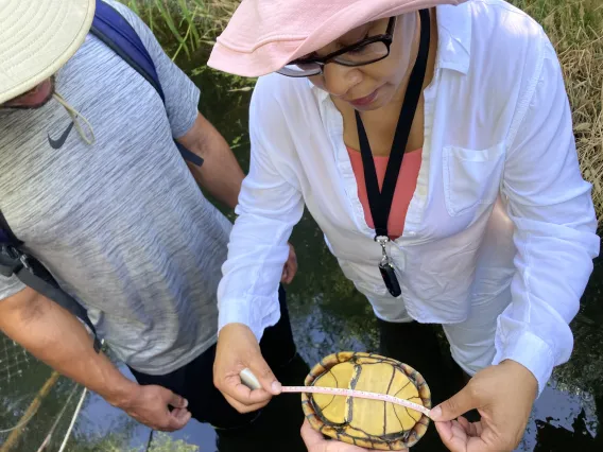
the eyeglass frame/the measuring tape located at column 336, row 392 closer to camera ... the eyeglass frame
